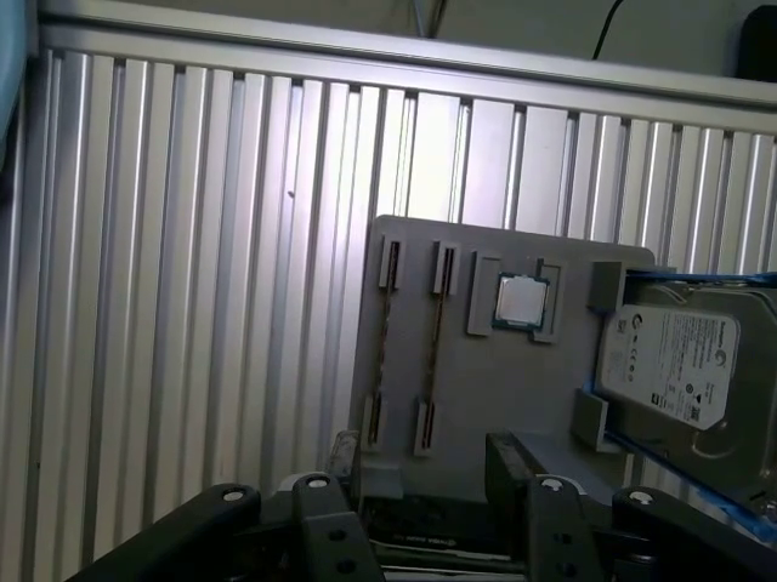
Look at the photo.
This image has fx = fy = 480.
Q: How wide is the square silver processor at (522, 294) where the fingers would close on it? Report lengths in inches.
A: 1.3 inches
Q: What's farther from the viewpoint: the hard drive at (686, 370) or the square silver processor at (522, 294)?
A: the square silver processor
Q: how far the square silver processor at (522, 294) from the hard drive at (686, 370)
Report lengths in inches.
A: 4.2 inches
